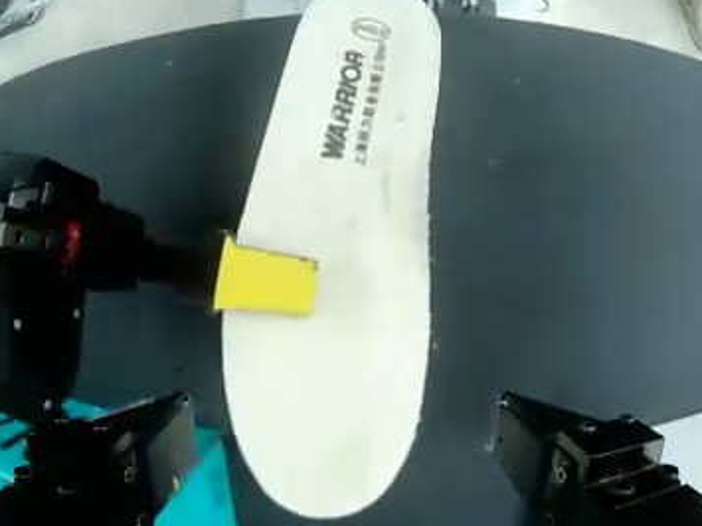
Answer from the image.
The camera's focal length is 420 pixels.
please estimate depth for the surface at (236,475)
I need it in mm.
360 mm.
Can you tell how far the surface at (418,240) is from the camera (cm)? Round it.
17 cm.
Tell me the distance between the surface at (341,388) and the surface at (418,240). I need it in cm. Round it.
7 cm.
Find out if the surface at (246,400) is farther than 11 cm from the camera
Yes.
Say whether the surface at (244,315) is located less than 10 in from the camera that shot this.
Yes.
